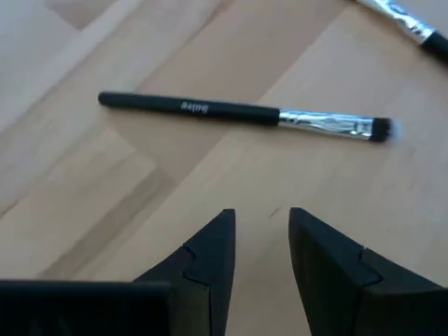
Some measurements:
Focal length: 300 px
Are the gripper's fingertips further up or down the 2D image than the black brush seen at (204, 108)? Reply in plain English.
The gripper's fingertips are further down in the 2D image.

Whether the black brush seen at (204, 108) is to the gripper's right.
No.

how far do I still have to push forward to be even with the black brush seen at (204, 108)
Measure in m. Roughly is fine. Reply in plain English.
The axial distance from the jaws to the black brush seen at (204, 108) is 0.04 metres.

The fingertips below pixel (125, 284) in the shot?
No.

